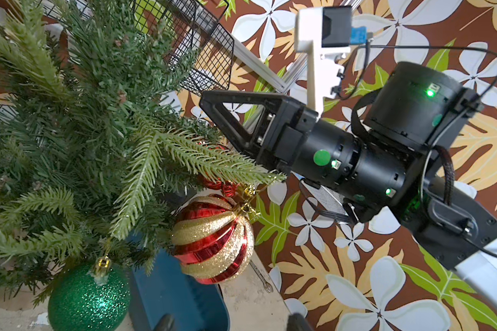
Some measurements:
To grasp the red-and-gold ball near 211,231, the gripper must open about 7.1 centimetres.
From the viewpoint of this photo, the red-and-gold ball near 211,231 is 22.1 centimetres away.
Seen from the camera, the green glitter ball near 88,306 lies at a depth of 18.3 centimetres.
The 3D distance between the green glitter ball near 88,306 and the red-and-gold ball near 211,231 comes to 10.2 centimetres.
